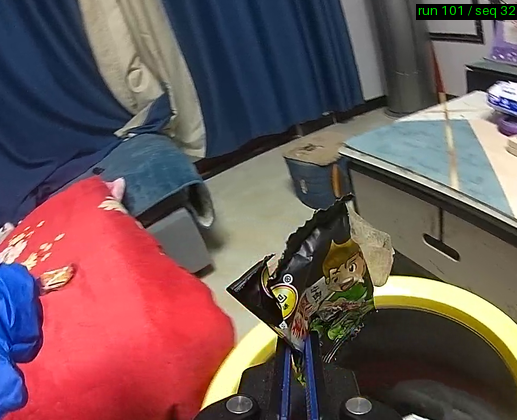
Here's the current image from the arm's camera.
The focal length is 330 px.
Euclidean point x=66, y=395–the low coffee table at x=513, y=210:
0.632 meters
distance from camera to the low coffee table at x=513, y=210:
0.413 meters
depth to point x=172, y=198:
1.098 meters
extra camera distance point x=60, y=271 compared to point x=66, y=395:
0.163 meters
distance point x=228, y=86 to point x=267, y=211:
0.879 meters
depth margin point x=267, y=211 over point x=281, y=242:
0.237 meters
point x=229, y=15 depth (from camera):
1.695 meters
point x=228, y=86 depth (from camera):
1.877 meters
